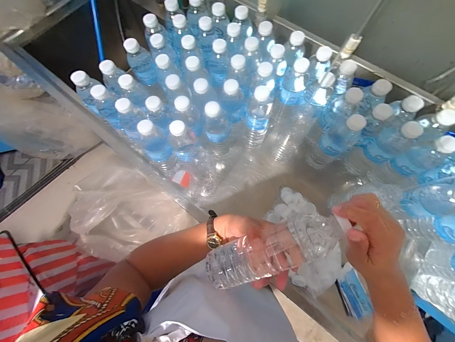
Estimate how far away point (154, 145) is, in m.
0.44
